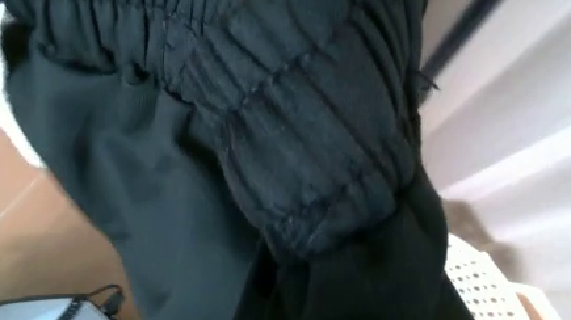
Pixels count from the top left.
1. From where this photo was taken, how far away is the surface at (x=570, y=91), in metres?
0.598 metres
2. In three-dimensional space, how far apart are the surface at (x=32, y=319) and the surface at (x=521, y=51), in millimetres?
960 millimetres
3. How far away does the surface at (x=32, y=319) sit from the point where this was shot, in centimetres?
77.8 centimetres
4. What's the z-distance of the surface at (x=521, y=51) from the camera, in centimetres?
61.9 centimetres
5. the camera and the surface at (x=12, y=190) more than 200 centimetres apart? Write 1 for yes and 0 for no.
0
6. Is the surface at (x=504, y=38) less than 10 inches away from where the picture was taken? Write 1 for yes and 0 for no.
0
